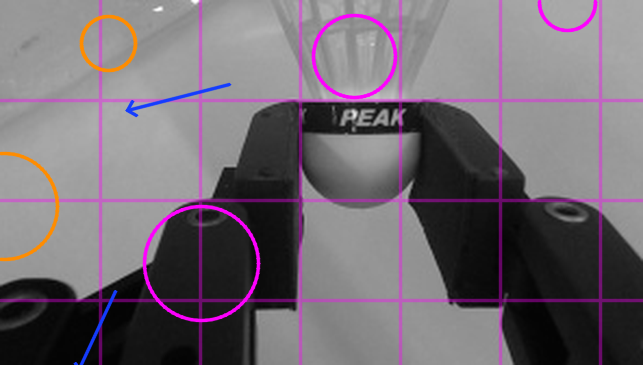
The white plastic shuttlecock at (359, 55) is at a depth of 3.7 inches.
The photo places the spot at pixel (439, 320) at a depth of 7.6 inches.
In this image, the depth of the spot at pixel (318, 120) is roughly 3.8 inches.
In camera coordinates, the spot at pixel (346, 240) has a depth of 8.1 inches.
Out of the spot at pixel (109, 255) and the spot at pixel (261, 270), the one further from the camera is the spot at pixel (109, 255).
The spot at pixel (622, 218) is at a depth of 7.9 inches.
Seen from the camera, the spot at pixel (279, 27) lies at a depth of 9.6 inches.
